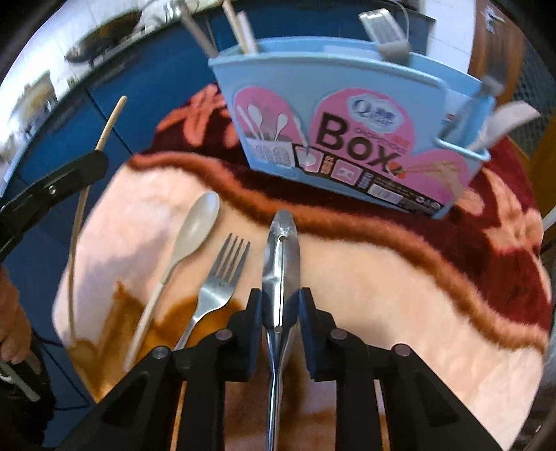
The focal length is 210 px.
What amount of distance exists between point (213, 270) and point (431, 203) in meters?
0.17

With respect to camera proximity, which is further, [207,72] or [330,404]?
[207,72]

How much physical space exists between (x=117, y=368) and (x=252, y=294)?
0.502ft

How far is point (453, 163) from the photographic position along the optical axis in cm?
9.0

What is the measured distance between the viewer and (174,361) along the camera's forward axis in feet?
0.22

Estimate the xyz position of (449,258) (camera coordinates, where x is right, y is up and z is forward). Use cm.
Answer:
(12.5, -1.3, 11.9)

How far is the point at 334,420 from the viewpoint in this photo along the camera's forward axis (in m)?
0.09

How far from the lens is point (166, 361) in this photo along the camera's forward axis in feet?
0.20

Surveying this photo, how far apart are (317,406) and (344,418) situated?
74 millimetres

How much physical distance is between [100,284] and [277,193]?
20.4cm

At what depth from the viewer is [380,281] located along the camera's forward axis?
12.3cm

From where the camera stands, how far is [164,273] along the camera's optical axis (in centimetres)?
14.4

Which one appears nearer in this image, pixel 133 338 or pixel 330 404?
pixel 330 404

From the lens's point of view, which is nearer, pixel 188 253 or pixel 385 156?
pixel 385 156

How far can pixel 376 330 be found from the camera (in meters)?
0.11

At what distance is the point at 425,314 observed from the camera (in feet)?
0.35

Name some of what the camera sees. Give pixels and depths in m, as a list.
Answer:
- blue utensil box [348, 115]: 0.098 m
- steel peeler-like utensil [282, 250]: 0.131 m
- white spoon [189, 250]: 0.148 m
- steel fork [219, 284]: 0.141 m

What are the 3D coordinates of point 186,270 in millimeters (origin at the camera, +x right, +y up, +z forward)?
(-71, -22, 151)
